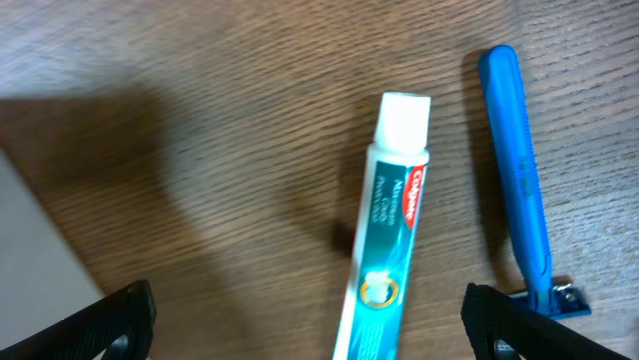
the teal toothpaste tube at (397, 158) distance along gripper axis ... 3.0 centimeters
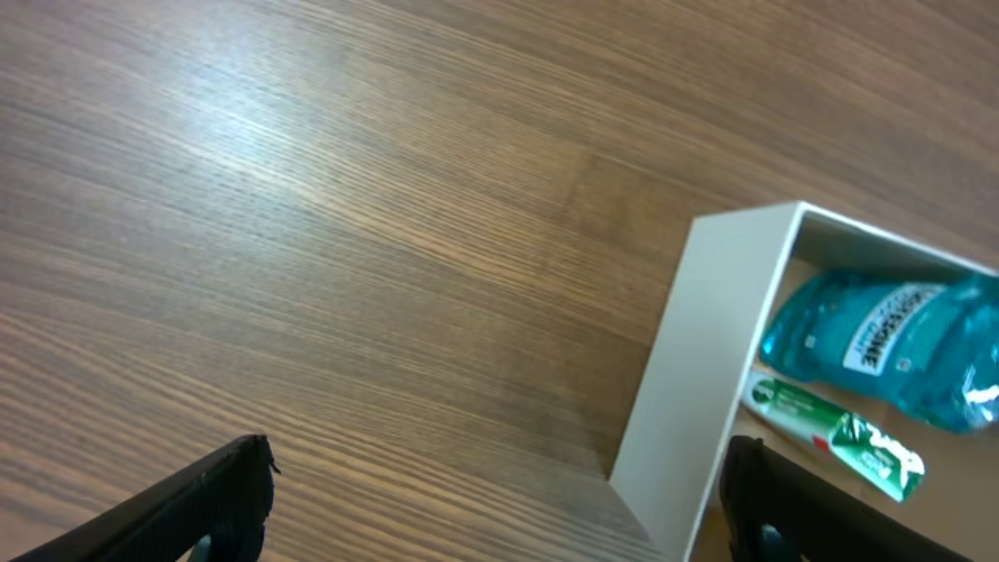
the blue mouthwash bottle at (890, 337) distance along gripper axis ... 14.0 centimeters
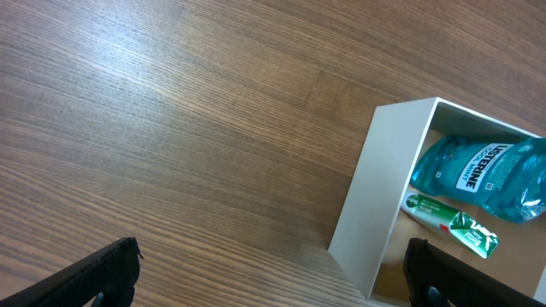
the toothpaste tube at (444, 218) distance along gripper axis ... 13.7 centimeters
